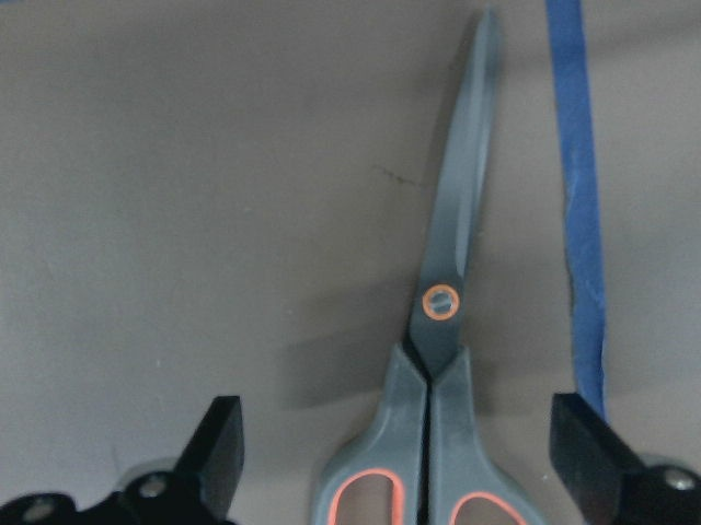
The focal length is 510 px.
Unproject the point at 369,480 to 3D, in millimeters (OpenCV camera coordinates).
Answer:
(5, 77, 177)

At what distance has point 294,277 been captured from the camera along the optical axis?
0.542 feet

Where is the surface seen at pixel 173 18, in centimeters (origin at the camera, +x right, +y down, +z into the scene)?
(-5.4, -7.3, 15.1)

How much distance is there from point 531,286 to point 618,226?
0.110 feet

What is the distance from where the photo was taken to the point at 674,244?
0.166m

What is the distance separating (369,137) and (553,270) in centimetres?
7.4

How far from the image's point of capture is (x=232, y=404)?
14.0 centimetres

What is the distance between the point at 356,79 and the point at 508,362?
0.105 m

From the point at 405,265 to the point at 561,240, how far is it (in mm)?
51

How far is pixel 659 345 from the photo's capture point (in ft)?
0.564

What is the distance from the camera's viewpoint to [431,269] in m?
0.163

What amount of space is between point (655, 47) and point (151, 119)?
0.515 feet

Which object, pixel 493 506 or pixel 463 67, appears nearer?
pixel 463 67

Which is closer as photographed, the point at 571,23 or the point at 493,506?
the point at 571,23

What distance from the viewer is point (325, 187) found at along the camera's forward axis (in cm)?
16.1

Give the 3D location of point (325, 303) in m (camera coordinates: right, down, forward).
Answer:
(-0.010, 0.014, 0.167)

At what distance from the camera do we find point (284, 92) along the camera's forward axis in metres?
0.156

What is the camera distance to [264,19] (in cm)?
15.2

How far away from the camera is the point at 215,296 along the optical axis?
166 millimetres

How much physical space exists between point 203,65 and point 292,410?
4.54 inches
